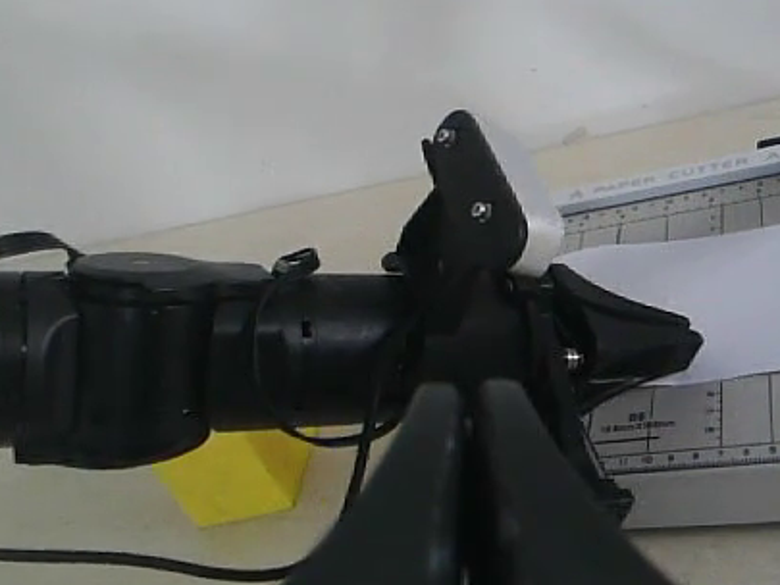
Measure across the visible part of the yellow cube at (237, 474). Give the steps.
Actual span ≈ 7.1 cm
Endpoints: (168, 487), (304, 462)
Span in the image = √((304 - 168)² + (487 - 462)²) = 138 px
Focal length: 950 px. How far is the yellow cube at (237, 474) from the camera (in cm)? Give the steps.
Distance from the camera = focal length · actual span / span in the image = 950 · 7.1 / 138 = 48.9 cm
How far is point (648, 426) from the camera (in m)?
0.402
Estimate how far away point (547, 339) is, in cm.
33.4
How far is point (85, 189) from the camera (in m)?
0.898
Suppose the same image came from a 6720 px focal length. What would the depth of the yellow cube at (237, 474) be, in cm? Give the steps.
Distance from the camera = focal length · actual span / span in the image = 6720 · 7.1 / 138 = 345.7 cm
